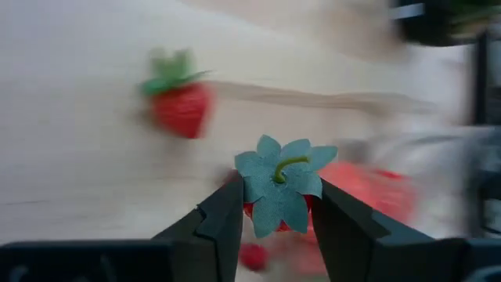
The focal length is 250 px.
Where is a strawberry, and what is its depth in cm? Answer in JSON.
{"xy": [180, 96], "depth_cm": 12.9}
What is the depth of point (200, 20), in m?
0.163
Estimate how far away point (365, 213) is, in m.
0.072
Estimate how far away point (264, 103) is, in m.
0.195
